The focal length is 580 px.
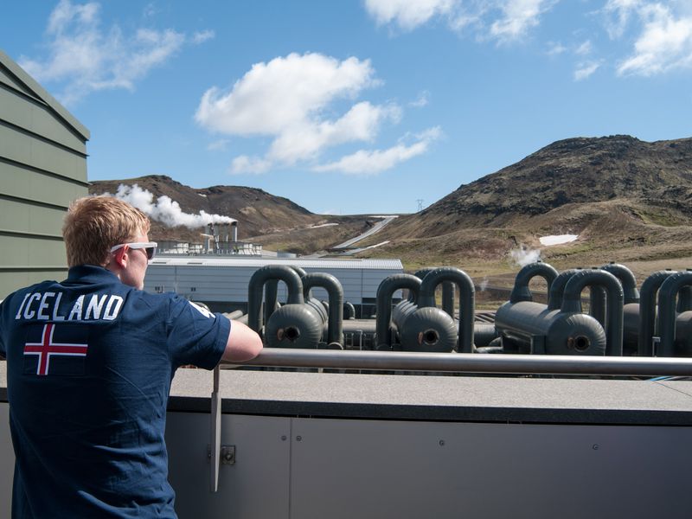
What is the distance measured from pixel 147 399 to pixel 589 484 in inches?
77.4

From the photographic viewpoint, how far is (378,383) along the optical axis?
3.03 meters

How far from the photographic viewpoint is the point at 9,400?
1.81 m

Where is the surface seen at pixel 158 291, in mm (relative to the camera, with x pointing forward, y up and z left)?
(27031, -1470, 8719)

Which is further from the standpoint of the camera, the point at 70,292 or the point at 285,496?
the point at 285,496

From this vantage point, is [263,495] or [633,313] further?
[633,313]

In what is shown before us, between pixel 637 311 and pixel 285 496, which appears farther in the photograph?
pixel 637 311

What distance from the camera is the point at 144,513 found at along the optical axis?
1.76 meters

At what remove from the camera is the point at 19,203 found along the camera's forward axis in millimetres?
5785

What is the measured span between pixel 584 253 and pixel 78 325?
82.4 meters

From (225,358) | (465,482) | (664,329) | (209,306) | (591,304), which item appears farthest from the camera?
(209,306)

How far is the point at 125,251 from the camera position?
6.31ft

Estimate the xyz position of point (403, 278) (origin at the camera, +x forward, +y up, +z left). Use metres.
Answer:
(11.83, -0.40, -1.17)

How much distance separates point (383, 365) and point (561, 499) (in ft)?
3.32

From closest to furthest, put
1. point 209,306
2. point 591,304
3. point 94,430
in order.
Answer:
point 94,430 < point 591,304 < point 209,306

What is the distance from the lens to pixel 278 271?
428 inches

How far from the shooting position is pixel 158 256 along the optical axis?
34531mm

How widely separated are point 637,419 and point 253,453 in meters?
1.73

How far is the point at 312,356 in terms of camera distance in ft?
8.17

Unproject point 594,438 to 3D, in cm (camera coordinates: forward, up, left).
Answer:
(259, -80, -111)

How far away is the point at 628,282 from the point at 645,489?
38.6 ft

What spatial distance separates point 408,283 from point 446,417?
9.47 m

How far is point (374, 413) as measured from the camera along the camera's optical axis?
2.60m
